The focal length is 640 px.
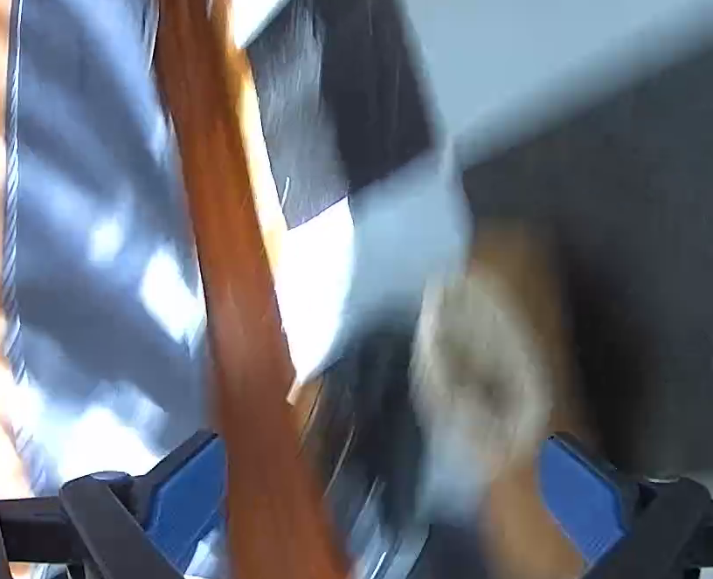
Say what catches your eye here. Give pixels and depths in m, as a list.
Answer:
- blurred tan slipper [494, 368]: 0.392 m
- wooden rail [240, 298]: 0.763 m

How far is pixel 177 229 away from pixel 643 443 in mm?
521

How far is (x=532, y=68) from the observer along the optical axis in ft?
1.326

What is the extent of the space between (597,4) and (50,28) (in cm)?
60.8

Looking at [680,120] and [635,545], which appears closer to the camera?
[635,545]

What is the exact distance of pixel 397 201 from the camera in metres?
0.531

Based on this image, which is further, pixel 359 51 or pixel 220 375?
pixel 220 375

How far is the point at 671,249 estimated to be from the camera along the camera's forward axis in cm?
34.0

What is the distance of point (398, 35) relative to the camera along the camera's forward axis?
1.659 ft

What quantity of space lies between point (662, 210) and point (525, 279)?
0.098 m

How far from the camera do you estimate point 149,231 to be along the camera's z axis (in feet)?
2.172

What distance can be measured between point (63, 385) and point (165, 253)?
17.9 centimetres

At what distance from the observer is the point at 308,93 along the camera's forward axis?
61.9 cm

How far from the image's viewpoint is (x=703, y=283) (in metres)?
0.325

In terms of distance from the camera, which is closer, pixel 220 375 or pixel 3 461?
pixel 3 461

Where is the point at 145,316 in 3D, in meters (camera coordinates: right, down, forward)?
(-0.214, 0.027, 0.637)

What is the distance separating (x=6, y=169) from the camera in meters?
0.596

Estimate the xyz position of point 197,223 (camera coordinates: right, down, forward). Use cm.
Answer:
(-19.1, -7.9, 76.1)
